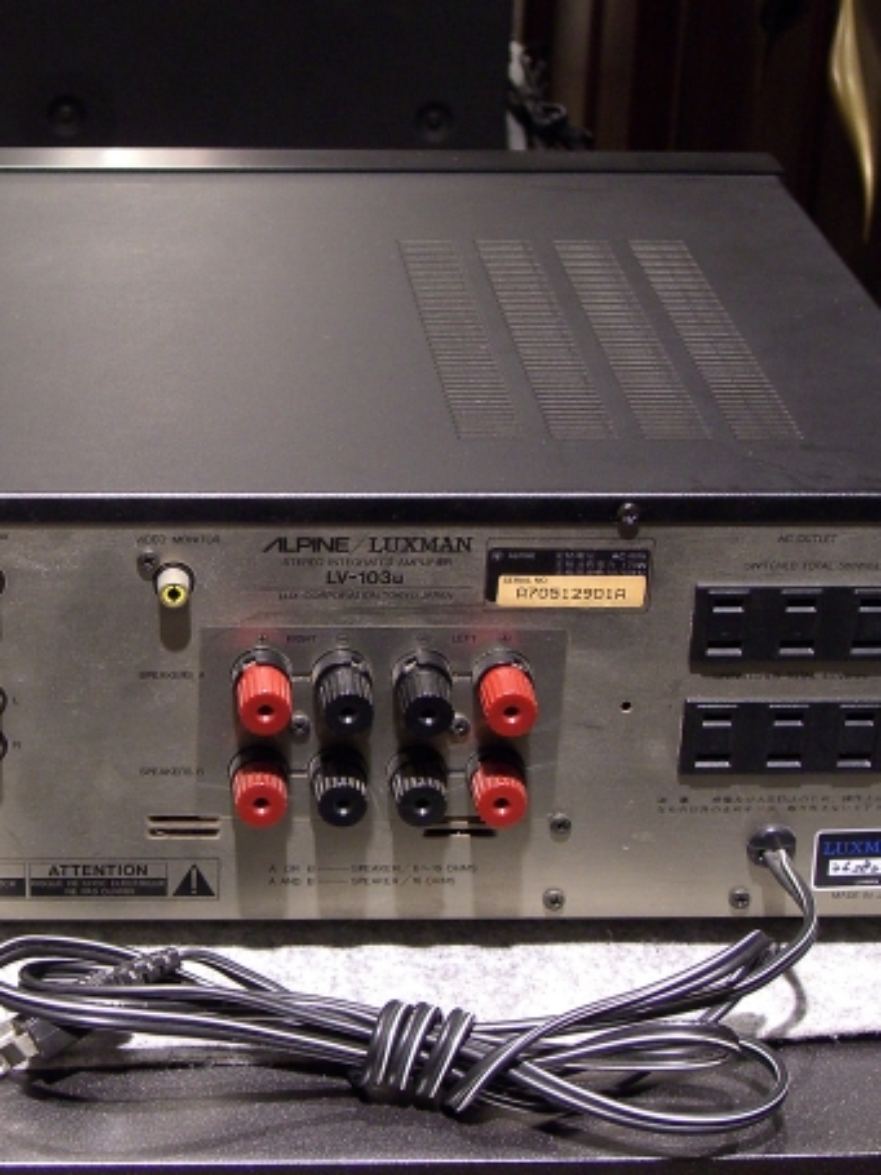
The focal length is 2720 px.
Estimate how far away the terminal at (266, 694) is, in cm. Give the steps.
Edges: (263, 650), (263, 738)
Actual size ≈ 2.4 cm
Size in the image = 738 - 650 = 88 px
Distance from the camera = focal length × actual size / size in the image = 2720 × 2.4 / 88 = 74.2 cm
